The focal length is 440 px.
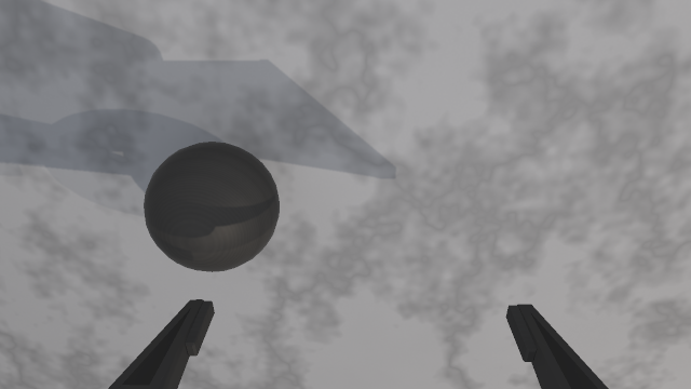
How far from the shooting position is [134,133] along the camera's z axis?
0.514 feet

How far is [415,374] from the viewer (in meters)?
0.210

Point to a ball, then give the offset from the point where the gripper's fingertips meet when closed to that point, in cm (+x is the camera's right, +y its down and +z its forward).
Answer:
(212, 206), offset (-4.2, -2.6, 1.0)

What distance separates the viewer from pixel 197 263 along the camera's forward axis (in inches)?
5.18

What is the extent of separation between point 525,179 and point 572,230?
1.22 inches

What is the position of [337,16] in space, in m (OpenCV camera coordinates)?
(-0.003, -0.055, 0.136)

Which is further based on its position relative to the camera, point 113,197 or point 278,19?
point 113,197

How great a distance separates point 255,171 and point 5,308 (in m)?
0.155

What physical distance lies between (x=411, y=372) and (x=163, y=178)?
0.149m

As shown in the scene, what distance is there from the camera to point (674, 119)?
147 mm

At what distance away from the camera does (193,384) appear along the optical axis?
0.720 ft

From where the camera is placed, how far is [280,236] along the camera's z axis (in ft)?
0.575

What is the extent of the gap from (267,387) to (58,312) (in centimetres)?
10.3

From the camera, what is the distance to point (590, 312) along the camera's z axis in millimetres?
188

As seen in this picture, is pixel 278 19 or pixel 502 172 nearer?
pixel 278 19

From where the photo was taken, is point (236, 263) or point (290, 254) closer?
point (236, 263)

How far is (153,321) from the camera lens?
0.656ft

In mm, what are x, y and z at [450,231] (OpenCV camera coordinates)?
(41, 15, 172)
